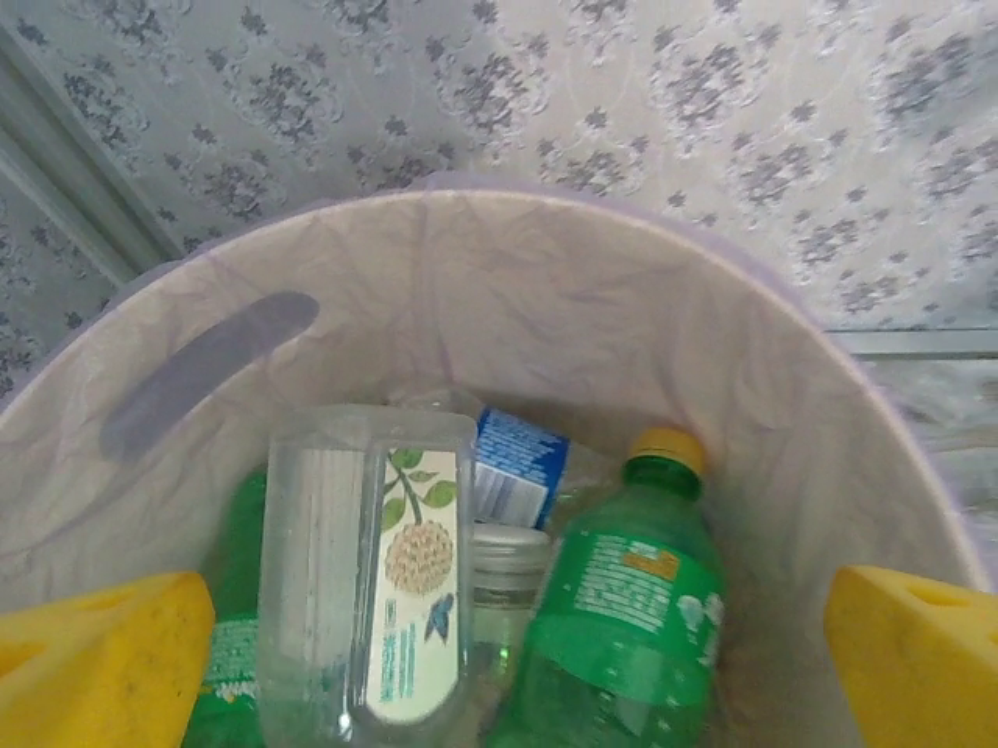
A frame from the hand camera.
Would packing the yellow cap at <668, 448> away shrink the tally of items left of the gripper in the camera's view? no
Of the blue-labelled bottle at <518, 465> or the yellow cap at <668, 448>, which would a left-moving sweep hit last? the blue-labelled bottle
